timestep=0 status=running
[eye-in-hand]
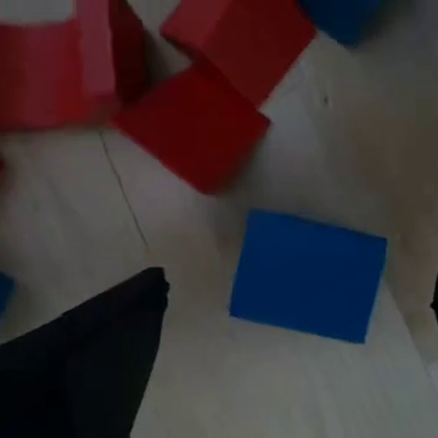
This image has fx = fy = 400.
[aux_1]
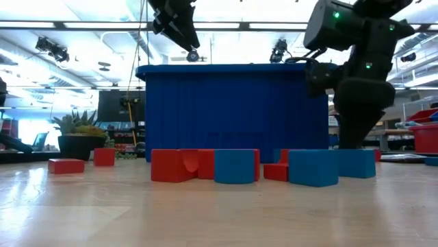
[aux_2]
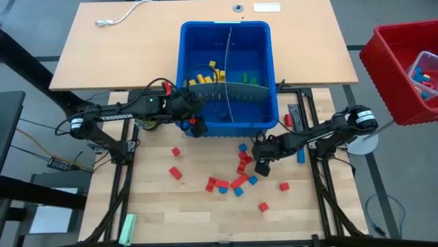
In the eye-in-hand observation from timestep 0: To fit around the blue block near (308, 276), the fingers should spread 3.8 centimetres.
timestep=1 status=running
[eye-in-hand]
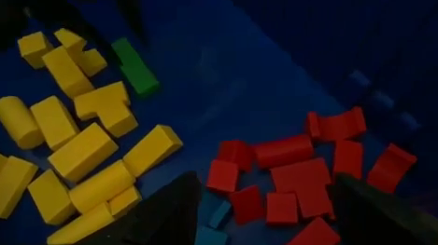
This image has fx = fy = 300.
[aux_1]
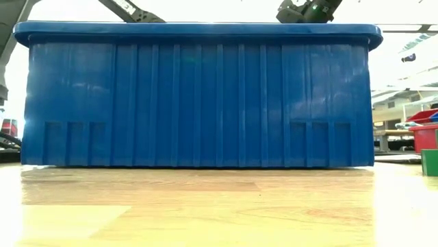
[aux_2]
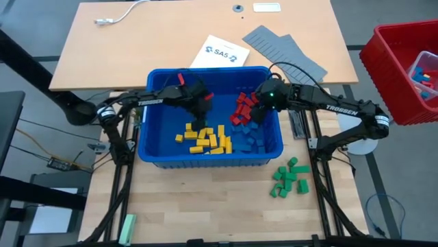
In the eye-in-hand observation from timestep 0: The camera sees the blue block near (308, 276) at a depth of 10.7 centimetres.
